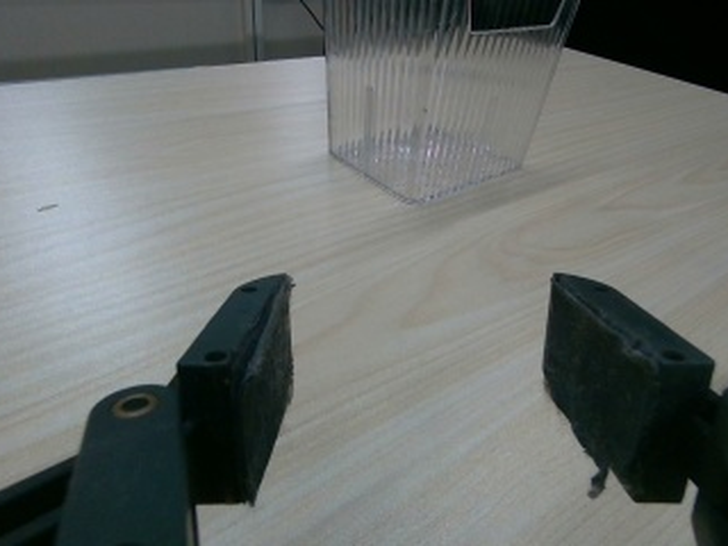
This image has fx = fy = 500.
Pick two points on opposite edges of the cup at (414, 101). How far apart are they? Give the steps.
Actual size ≈ 12.2 cm
Edges: (328, 101), (544, 101)
Size in pixels = 544 − 328 = 216 px
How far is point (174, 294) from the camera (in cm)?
18.7
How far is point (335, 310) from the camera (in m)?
0.189
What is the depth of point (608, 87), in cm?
49.2
